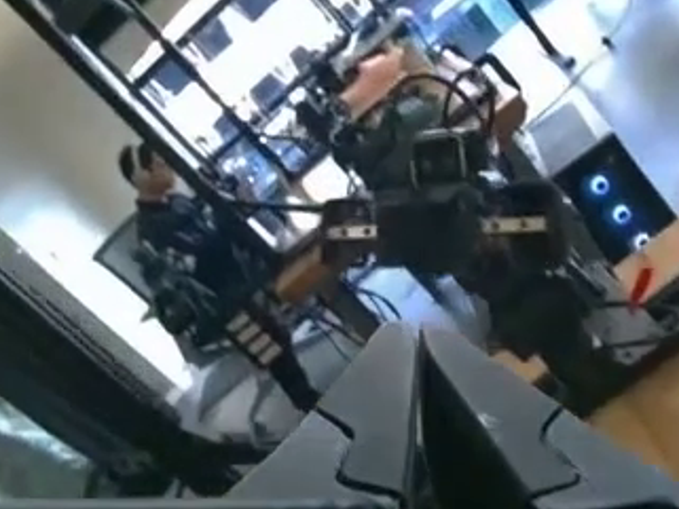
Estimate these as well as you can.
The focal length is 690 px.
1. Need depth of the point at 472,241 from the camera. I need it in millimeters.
I'd say 475 mm.
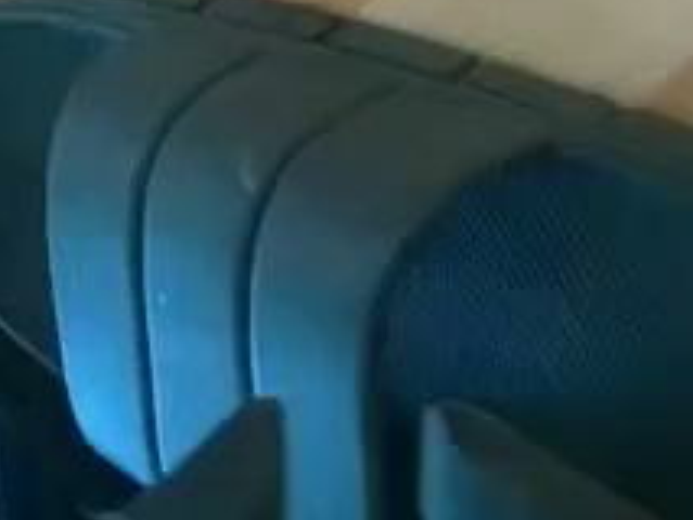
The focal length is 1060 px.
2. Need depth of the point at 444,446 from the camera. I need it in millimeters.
I'd say 93 mm.
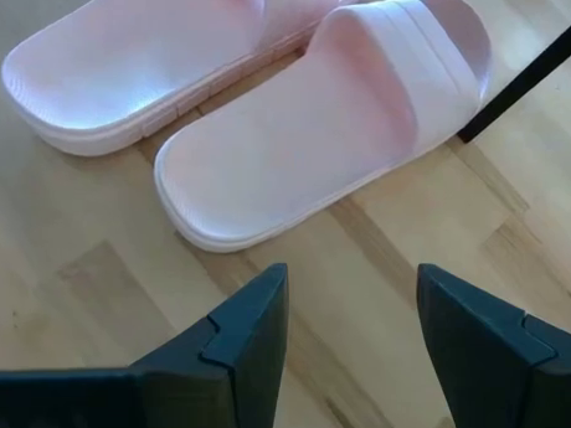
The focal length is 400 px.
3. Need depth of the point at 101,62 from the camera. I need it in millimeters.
I'd say 237 mm.
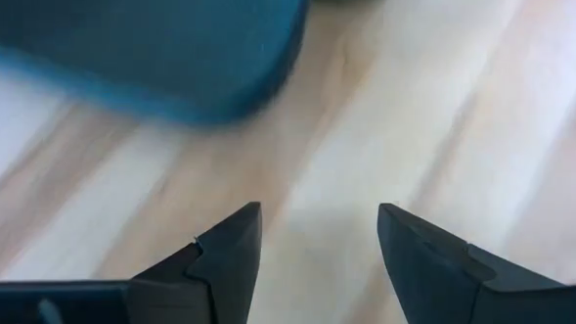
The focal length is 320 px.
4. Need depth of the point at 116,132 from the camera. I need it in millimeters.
I'd say 125 mm.
